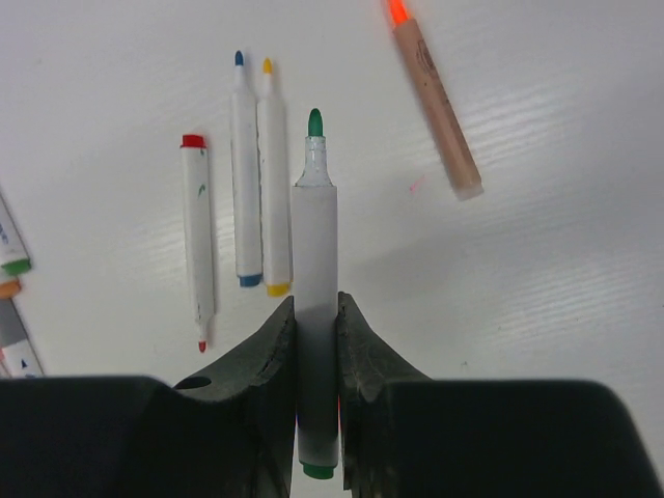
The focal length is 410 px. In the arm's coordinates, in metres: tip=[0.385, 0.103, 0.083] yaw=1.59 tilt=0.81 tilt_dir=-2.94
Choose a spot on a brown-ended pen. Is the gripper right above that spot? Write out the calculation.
Brown-ended pen: pixel (448, 135)
Going straight down, the gripper lands at: (343, 282)
Offset right in the picture ≈ 0.048 m
Offset up in the picture ≈ 0.067 m
Picture right, in the arm's axes = (cos(yaw), sin(yaw)) = (cos(1.59), sin(1.59)) = (-0.019, 1.000)
Picture up, in the arm's axes = (-sin(yaw), cos(yaw)) = (-1.000, -0.019)
Move = offset right × picture right + offset up × picture up = 0.048 × (-0.019, 1.000) + 0.067 × (-1.000, -0.019) = (-0.068, 0.047) m
New position = tip + move = (0.385, 0.103) + (-0.068, 0.047) = (0.317, 0.150) m
Distance to move = √((-0.068)² + 0.047²) = 0.083 m
Lined up (within 0.02 m)? 0.083 ≥ 0.02, so no
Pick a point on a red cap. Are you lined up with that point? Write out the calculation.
Red cap: pixel (190, 140)
Going straight down, the gripper lands at: (343, 282)
Offset right in the picture ≈ -0.073 m
Offset up in the picture ≈ 0.069 m
Picture right, in the arm's axes = (cos(yaw), sin(yaw)) = (cos(1.59), sin(1.59)) = (-0.019, 1.000)
Picture up, in the arm's axes = (-sin(yaw), cos(yaw)) = (-1.000, -0.019)
Move = offset right × picture right + offset up × picture up = -0.073 × (-0.019, 1.000) + 0.069 × (-1.000, -0.019) = (-0.068, -0.074) m
New position = tip + move = (0.385, 0.103) + (-0.068, -0.074) = (0.317, 0.029) m
Distance to move = √((-0.068)² + (-0.074)²) = 0.100 m
Lined up (within 0.02 m)? 0.100 ≥ 0.02, so no
